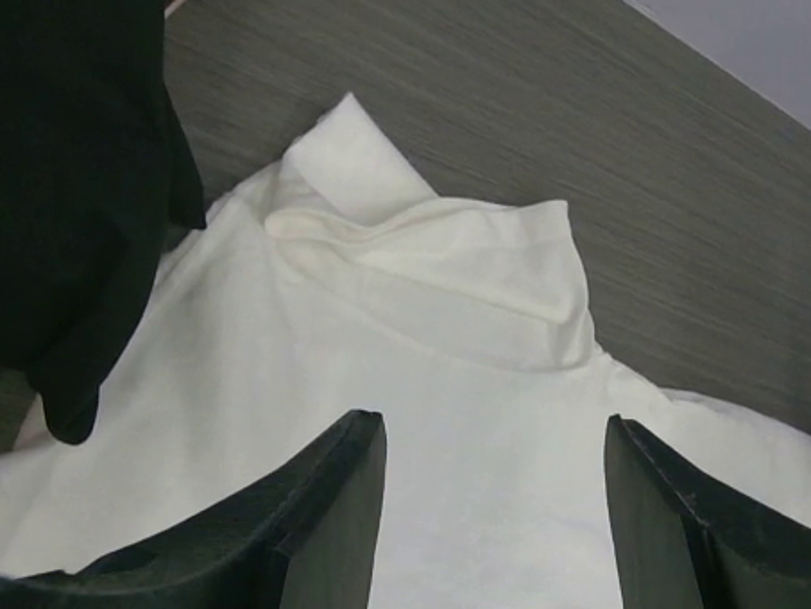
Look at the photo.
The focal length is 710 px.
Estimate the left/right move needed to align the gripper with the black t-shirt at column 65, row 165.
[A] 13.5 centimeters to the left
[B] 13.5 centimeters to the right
[A]
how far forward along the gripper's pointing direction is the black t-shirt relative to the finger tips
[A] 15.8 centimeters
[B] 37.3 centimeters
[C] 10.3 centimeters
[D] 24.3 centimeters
[C]
